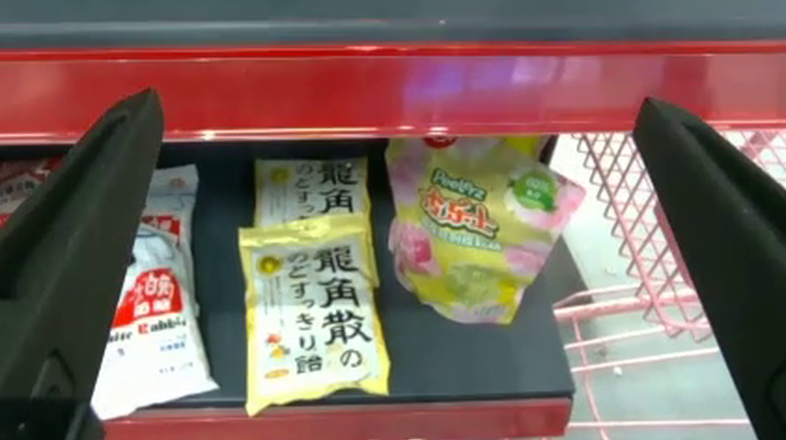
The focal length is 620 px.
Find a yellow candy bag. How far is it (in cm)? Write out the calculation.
Location: (314, 334)
Edges: (247, 321), (374, 302)
Span in the image = √((374 - 247)² + (321 - 302)²) = 128 px
Real span ≈ 11.7 cm
Distance from the camera = focal length × real span / span in the image = 620 × 11.7 / 128 = 56.7 cm
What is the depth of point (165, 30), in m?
0.240
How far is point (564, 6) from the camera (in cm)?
25.0
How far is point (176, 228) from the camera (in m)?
0.626
